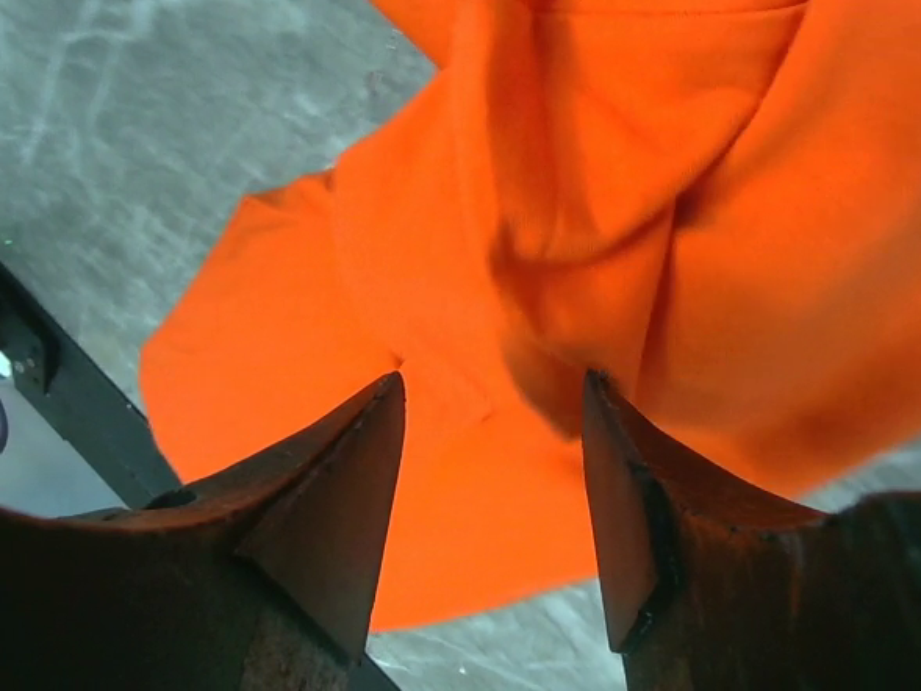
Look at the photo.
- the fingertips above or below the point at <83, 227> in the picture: below
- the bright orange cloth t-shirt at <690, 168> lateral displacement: right 4.2 centimetres
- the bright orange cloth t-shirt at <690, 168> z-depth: 12.8 centimetres
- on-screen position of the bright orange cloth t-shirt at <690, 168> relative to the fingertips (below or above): above
